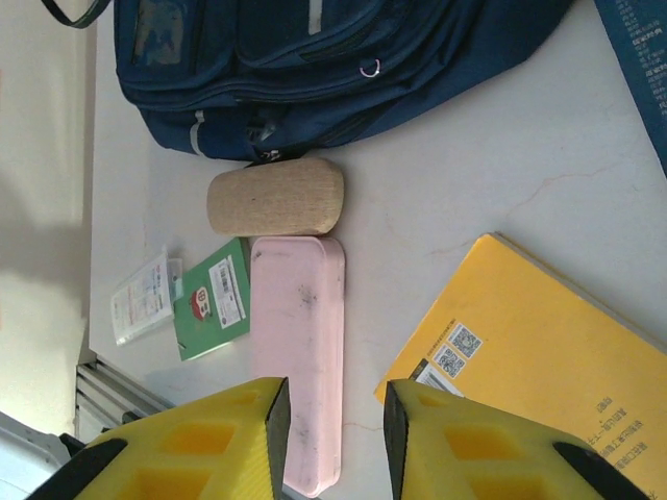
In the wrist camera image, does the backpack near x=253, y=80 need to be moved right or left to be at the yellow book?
Right.
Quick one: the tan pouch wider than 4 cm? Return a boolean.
True
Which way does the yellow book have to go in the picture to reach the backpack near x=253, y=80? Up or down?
Up.
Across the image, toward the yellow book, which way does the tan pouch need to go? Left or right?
Right.
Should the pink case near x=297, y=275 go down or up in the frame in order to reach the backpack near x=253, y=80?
Up.
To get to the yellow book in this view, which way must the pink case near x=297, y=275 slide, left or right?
Right.
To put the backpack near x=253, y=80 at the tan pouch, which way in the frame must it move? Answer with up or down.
Down.
